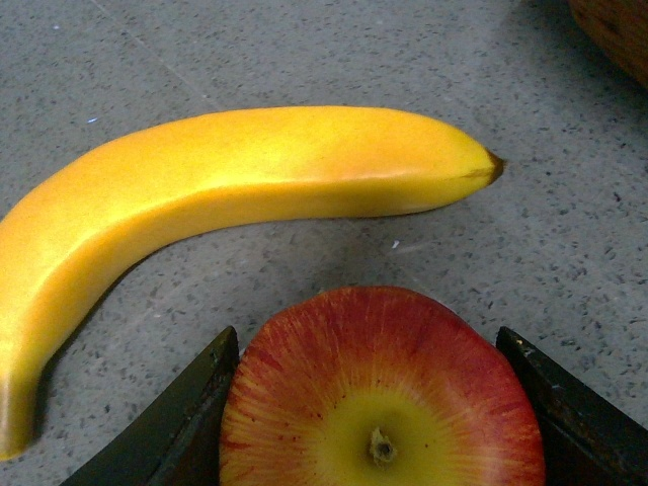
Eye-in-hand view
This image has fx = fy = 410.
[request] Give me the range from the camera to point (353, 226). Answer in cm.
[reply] Close to 15.5 cm.
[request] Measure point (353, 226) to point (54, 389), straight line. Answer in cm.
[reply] Approximately 12.3 cm.
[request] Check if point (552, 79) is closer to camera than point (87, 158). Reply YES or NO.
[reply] NO
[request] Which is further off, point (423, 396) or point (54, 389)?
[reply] My answer is point (54, 389).
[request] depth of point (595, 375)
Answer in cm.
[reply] 12.7 cm.
